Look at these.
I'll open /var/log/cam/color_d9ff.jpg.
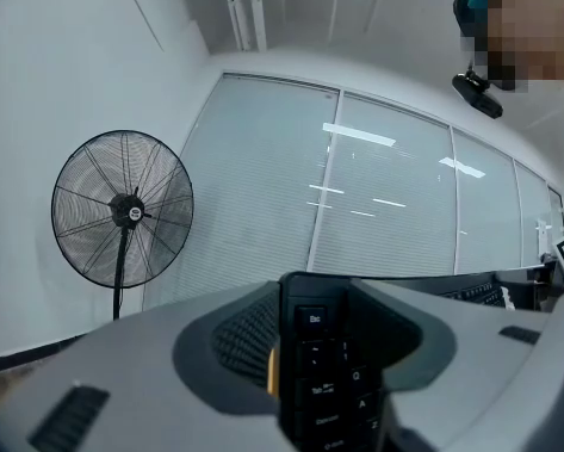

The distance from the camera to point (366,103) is 113.4 cm.
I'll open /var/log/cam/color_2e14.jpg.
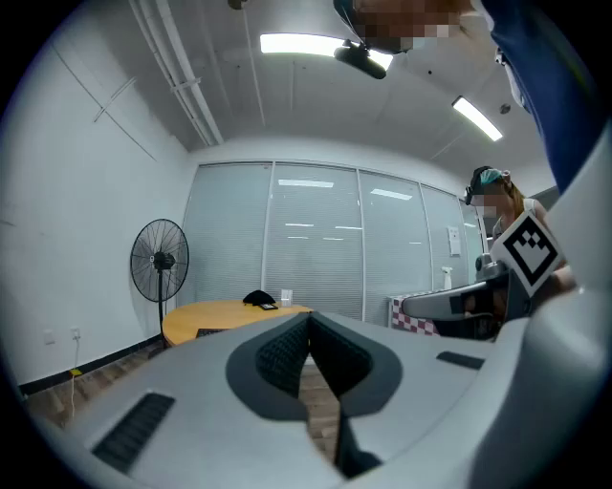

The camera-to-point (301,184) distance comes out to 165.6 cm.
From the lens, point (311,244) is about 153.8 cm away.
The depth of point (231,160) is 159.5 cm.
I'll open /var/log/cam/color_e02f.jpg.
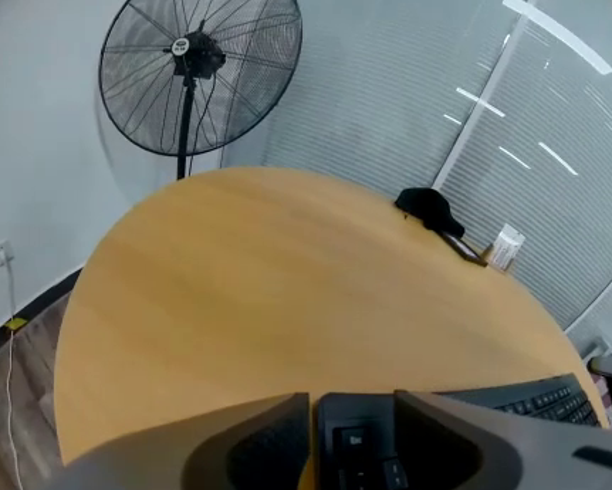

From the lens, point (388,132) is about 80.2 cm away.
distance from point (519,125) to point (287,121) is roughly 96.0 cm
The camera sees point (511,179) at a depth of 61.6 cm.
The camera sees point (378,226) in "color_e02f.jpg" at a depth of 42.8 cm.
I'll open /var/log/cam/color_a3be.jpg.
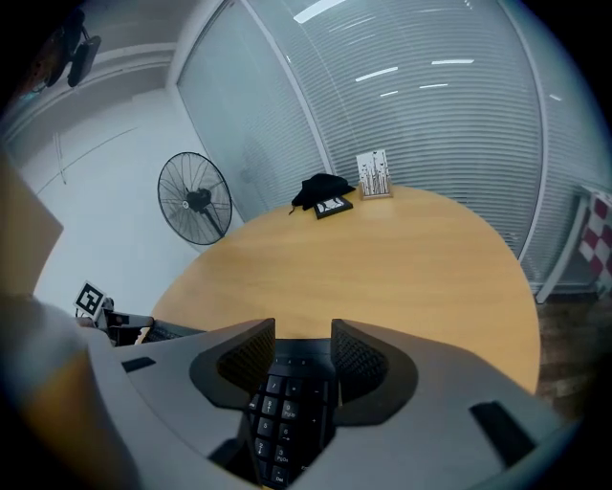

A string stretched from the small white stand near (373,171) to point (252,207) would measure 108.2 cm.
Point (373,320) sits 14.0 cm from the camera.
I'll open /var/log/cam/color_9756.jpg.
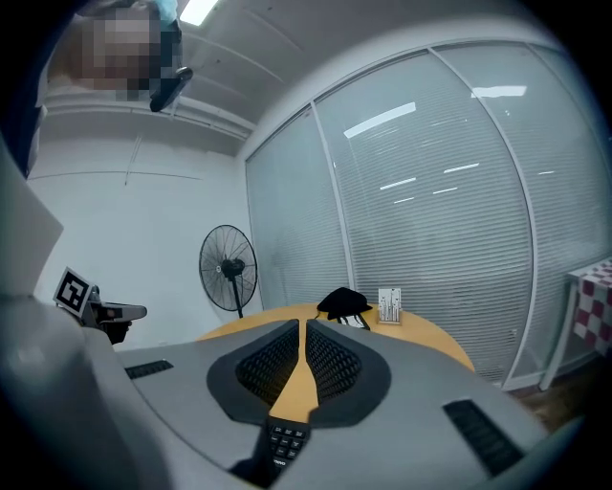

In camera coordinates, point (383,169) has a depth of 72.3 cm.
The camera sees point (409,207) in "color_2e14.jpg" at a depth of 178.3 cm.
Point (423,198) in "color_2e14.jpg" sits 185.2 cm from the camera.
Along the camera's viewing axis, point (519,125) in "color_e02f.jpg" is 54.3 cm out.
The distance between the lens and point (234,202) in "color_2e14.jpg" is 153.2 cm.
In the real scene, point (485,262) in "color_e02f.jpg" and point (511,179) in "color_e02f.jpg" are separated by 47.1 cm, point to point.
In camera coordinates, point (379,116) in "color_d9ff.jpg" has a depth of 111.5 cm.
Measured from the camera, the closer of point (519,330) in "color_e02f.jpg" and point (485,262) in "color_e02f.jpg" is point (519,330) in "color_e02f.jpg".
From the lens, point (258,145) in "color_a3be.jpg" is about 79.9 cm away.
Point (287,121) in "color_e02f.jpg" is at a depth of 96.8 cm.
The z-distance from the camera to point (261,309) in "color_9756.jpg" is 151.4 cm.
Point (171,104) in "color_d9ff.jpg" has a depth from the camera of 109.0 cm.
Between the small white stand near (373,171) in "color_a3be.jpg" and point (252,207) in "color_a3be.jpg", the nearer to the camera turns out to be the small white stand near (373,171) in "color_a3be.jpg".
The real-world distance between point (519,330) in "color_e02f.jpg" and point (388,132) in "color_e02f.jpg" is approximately 82.4 cm.
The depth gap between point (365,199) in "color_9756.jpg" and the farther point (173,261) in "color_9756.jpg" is 27.0 cm.
